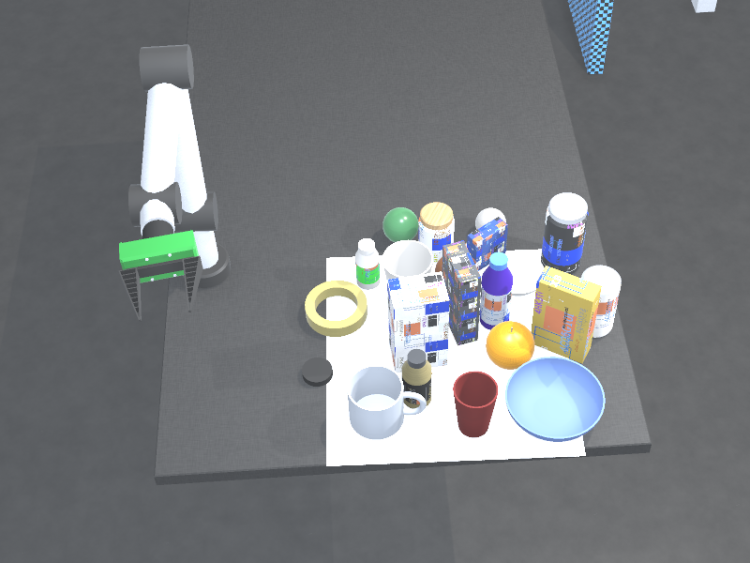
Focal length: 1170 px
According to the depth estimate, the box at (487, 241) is 2.1m from the camera.
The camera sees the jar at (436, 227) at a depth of 2.1m.
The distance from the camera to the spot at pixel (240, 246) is 2.2m.
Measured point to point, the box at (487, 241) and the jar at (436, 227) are 0.1m apart.
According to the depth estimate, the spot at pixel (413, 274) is 2.1m from the camera.
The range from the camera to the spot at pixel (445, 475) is 2.8m.
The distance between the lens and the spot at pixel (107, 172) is 3.5m.
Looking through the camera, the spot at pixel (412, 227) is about 2.1m away.
